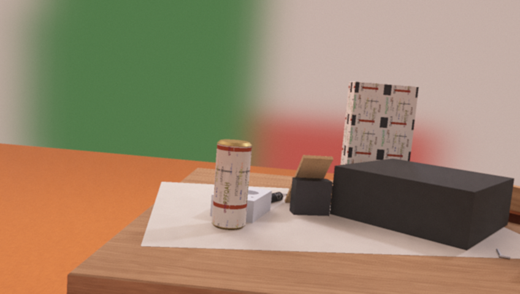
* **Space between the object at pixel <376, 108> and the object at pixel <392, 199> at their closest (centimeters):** 3.5 centimeters
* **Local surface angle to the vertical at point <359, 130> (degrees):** 0°
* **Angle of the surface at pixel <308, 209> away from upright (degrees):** 0°
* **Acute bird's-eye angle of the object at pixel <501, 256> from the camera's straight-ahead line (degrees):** 18°
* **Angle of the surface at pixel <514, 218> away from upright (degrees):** 0°
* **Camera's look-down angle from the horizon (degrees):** 7°
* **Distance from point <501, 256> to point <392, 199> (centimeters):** 18.0 centimeters
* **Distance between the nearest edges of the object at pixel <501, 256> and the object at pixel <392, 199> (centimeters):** 3.0 centimeters
